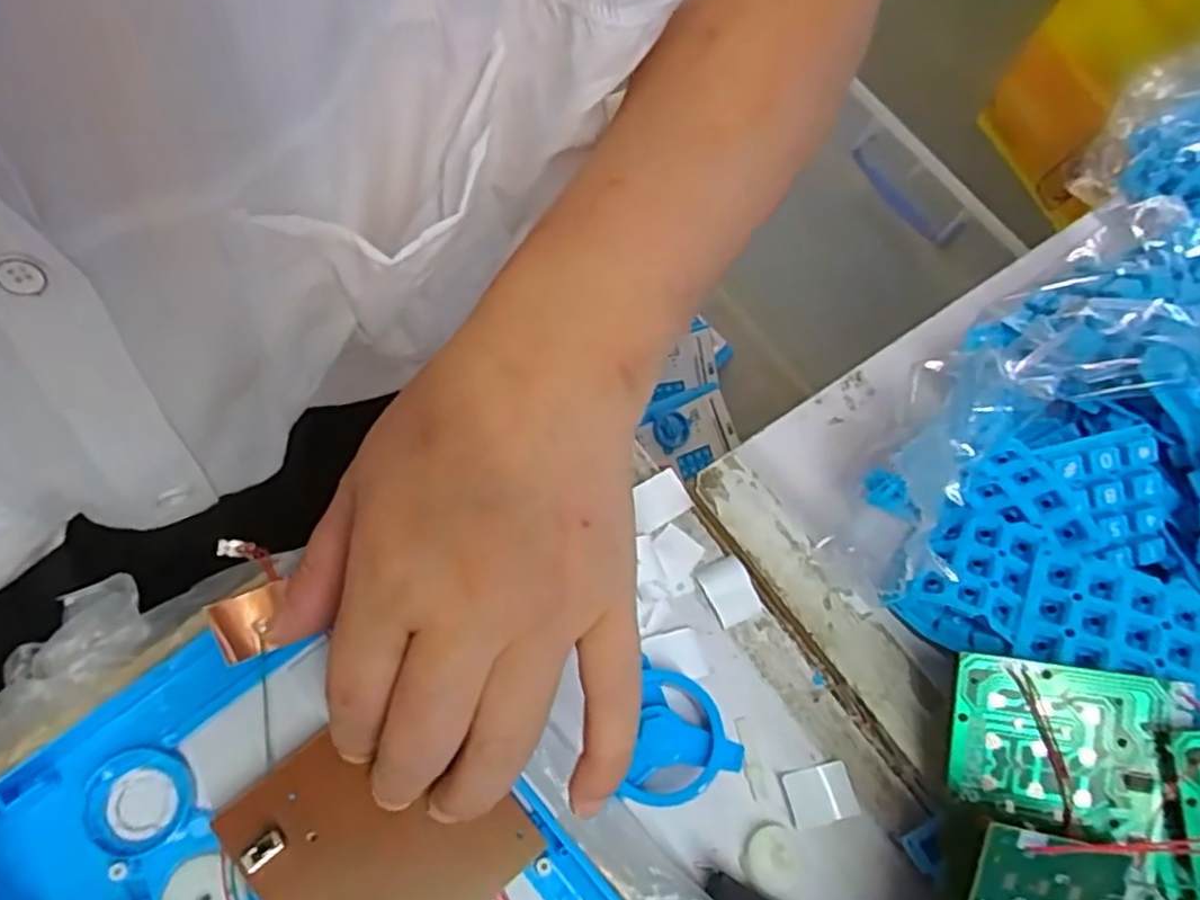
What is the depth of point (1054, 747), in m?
0.272
